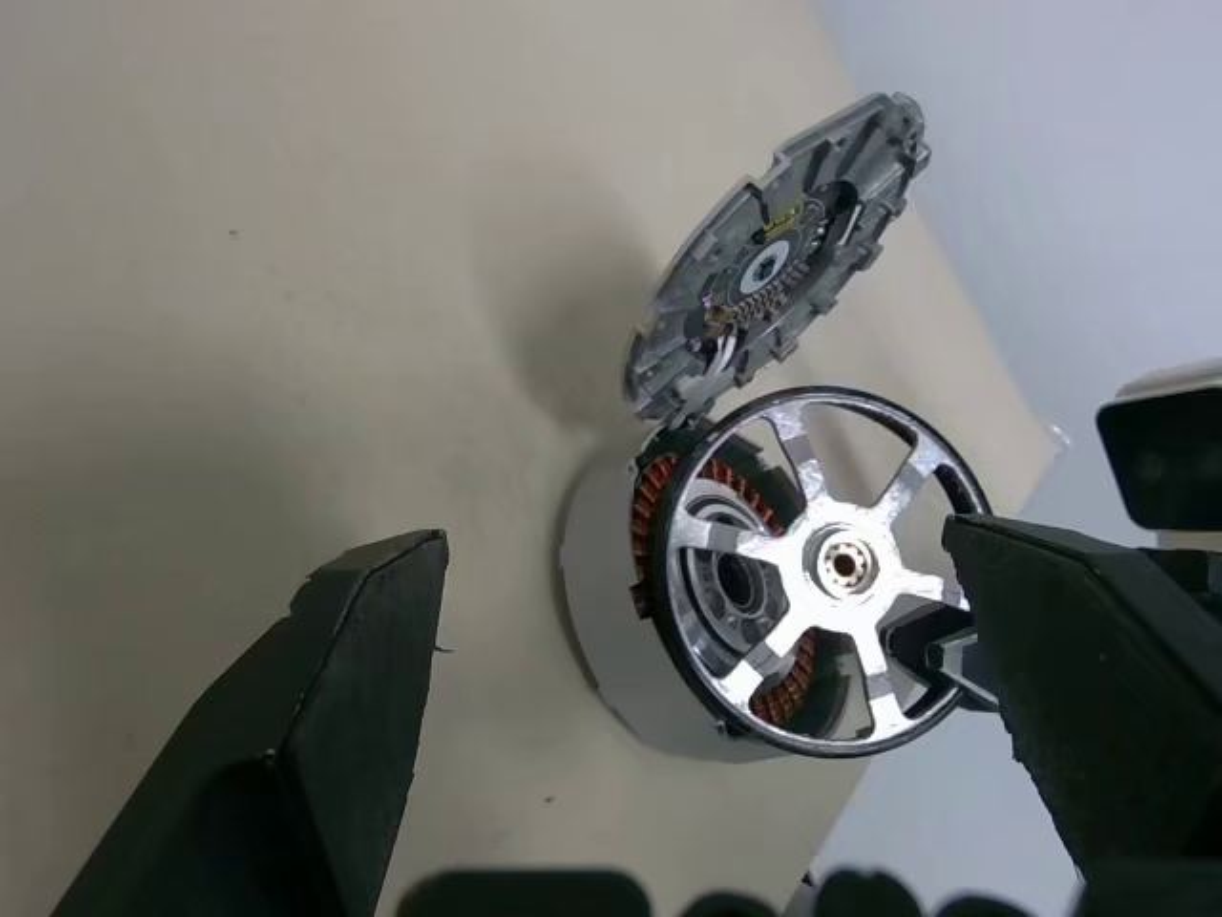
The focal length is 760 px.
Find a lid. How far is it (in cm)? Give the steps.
Pixel: (760, 268)
Endpoints: (634, 412), (913, 102)
Size in the image = √((913 - 634)² + (412 - 102)²) = 417 px
Physical size ≈ 8.8 cm
Depth = focal length × physical size / size in the image = 760 × 8.8 / 417 = 16.0 cm
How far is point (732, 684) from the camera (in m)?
0.164
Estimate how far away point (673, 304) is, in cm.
15.2
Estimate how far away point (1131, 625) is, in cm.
6.7
